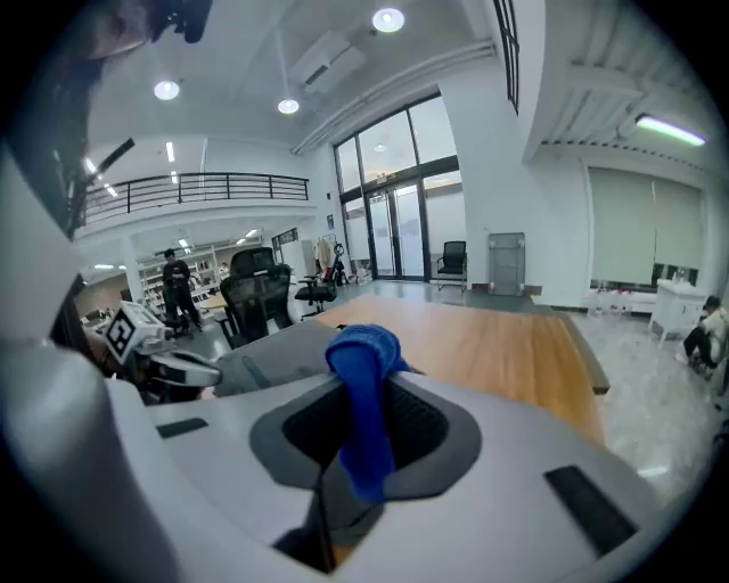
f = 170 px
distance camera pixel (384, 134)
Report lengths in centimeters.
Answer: 371.4 centimeters
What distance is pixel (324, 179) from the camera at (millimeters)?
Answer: 5050 millimeters
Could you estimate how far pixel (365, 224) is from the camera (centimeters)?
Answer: 492.0 centimeters
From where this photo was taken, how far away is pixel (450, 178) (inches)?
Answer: 123.5 inches
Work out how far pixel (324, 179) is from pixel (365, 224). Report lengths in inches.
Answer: 86.0 inches
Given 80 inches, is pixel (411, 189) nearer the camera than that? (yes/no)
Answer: No
